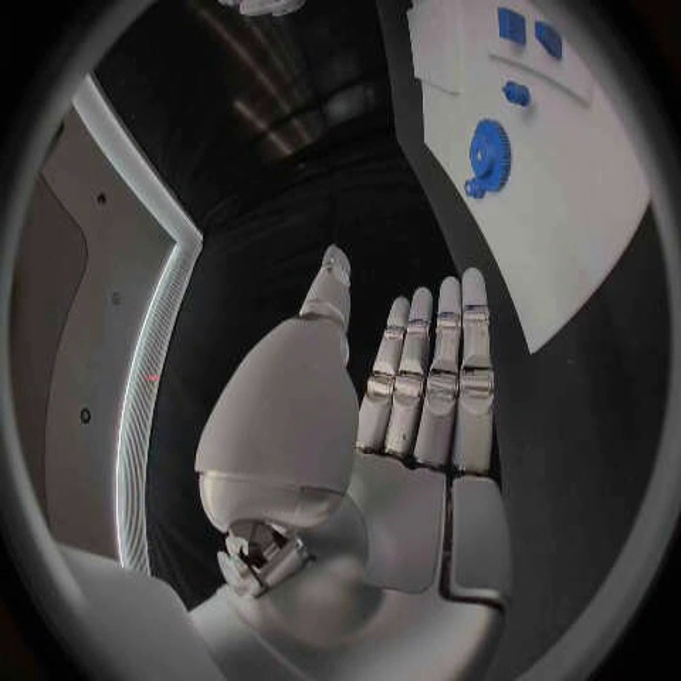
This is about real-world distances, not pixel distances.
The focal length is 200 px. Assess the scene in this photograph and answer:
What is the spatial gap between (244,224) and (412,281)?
133.8 centimetres

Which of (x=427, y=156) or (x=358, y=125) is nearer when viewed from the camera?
(x=427, y=156)

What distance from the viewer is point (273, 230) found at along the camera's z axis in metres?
1.104

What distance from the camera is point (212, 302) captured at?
1097 millimetres

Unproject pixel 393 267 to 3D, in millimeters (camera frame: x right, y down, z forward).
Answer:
(193, -225, 709)

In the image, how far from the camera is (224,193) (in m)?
1.269

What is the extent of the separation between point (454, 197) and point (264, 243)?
3.669 ft

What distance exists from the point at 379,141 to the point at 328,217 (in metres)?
0.589

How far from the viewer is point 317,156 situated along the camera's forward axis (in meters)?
1.093

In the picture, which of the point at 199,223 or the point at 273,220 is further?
the point at 199,223

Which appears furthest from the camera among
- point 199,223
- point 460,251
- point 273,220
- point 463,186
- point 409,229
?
point 199,223

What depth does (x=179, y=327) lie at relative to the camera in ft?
3.950

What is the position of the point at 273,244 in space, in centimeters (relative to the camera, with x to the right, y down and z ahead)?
(-41.6, -45.3, 104.4)

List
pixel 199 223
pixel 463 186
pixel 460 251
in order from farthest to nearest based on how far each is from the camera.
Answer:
1. pixel 199 223
2. pixel 460 251
3. pixel 463 186

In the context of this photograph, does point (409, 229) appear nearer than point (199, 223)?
Yes

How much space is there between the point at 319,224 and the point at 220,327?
2.362ft

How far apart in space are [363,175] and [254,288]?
825 millimetres

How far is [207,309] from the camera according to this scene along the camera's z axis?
42.99 inches

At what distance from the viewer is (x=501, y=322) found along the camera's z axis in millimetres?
182

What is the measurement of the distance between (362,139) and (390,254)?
0.793 meters

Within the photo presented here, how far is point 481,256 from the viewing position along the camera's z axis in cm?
20.4

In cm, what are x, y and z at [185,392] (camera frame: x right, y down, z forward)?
(-96.2, 25.3, 92.0)

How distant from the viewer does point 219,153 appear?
38.35 inches
